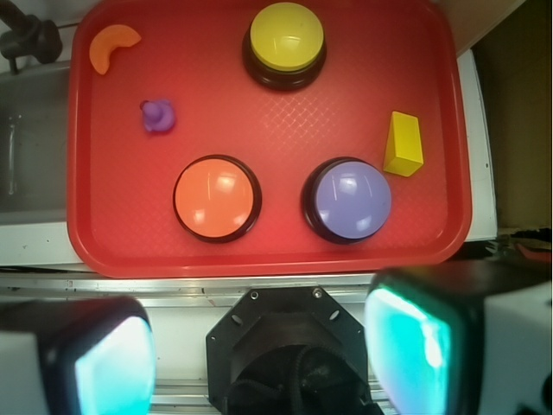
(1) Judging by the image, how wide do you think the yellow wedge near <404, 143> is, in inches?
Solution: 1.3 inches.
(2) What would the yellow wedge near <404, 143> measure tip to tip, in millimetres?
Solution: 64 millimetres.
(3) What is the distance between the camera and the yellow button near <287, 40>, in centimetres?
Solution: 26.4 centimetres.
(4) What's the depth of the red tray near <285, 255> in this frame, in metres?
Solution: 0.284 metres.
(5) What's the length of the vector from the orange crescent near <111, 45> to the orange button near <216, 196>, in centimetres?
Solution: 20.0 centimetres.
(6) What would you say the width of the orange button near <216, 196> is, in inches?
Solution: 3.1 inches.
